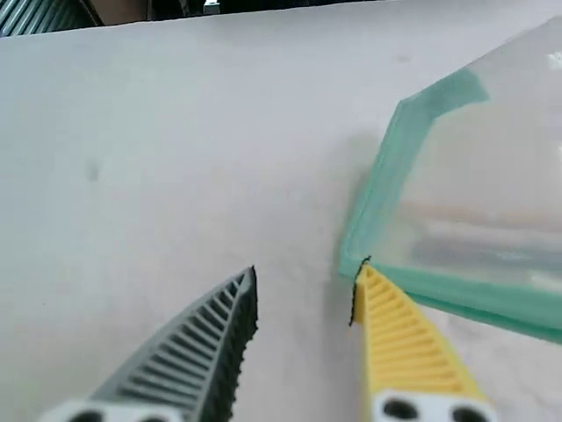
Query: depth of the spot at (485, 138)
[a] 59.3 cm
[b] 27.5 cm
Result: b
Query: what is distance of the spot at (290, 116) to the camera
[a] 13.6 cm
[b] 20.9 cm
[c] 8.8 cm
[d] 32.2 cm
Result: d
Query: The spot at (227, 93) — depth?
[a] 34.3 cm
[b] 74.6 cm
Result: a
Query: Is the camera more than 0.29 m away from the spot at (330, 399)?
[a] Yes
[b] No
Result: b
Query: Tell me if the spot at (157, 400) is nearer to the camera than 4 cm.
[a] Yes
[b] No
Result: b
